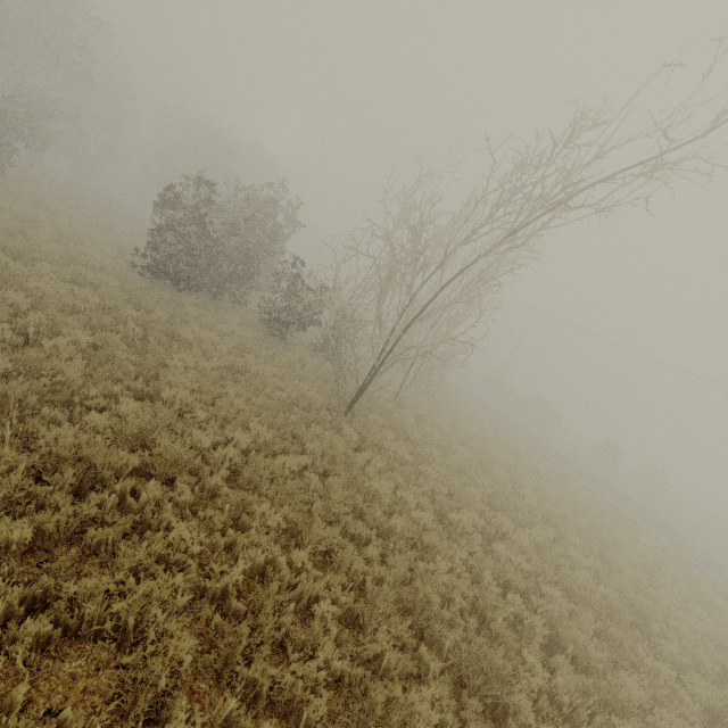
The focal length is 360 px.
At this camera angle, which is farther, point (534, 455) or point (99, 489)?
point (534, 455)

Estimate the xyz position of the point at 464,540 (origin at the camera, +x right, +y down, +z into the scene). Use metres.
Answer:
(2.24, 3.93, 8.09)

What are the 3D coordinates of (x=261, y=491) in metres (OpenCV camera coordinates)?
(-1.80, 2.23, 6.36)

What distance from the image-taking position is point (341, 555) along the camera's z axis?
224 inches

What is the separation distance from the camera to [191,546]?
436 centimetres

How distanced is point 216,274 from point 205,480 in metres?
14.3

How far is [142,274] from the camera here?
15000 mm

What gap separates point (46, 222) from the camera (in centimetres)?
1549

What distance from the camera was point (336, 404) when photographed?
466 inches

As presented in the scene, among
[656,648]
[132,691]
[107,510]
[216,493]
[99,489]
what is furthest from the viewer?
[656,648]

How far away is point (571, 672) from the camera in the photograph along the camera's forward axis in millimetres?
5793

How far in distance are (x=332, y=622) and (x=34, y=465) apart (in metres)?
4.33

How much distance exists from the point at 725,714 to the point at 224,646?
9.41 meters

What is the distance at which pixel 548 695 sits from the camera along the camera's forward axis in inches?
210

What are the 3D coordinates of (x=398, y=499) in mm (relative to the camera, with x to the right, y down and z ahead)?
(837, 3279, 8781)

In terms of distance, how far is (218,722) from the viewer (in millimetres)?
3234

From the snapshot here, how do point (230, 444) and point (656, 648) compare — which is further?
point (656, 648)

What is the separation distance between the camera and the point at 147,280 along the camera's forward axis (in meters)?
15.1

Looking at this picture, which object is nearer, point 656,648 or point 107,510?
point 107,510

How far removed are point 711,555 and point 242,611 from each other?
25892mm

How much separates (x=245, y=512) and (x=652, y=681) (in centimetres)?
773

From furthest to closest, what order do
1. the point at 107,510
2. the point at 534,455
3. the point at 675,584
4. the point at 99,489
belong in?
the point at 534,455, the point at 675,584, the point at 99,489, the point at 107,510
